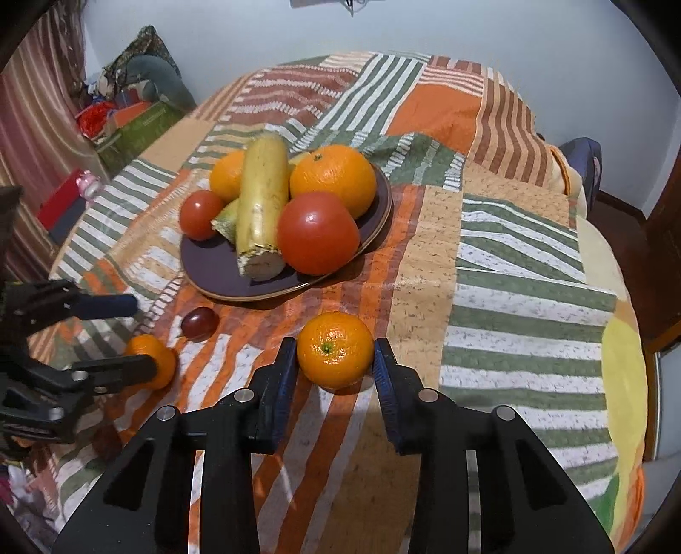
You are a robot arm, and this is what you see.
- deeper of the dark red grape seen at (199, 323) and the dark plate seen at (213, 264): the dark plate
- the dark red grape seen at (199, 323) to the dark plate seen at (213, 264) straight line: 6.3 centimeters
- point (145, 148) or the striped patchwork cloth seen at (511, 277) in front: the striped patchwork cloth seen at (511, 277)
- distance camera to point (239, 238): 16.3 centimeters
